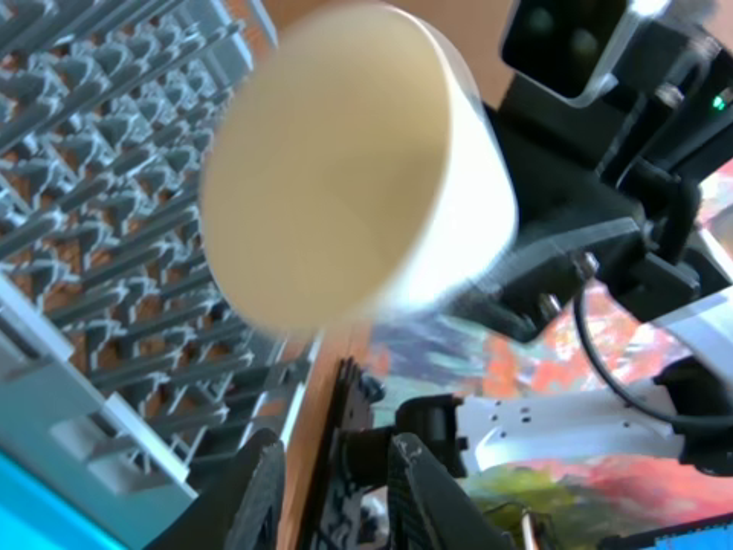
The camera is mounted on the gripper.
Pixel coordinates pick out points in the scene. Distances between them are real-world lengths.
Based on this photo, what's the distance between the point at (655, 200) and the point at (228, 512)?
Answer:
About 26.3 centimeters apart.
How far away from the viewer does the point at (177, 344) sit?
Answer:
Approximately 39.6 centimeters.
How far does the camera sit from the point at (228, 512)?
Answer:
Looks like 6.1 centimeters.
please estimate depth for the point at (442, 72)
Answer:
The camera is 9.7 centimeters from the point at (442, 72).
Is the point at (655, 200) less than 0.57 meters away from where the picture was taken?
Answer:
yes
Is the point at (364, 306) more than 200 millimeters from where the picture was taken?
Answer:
no
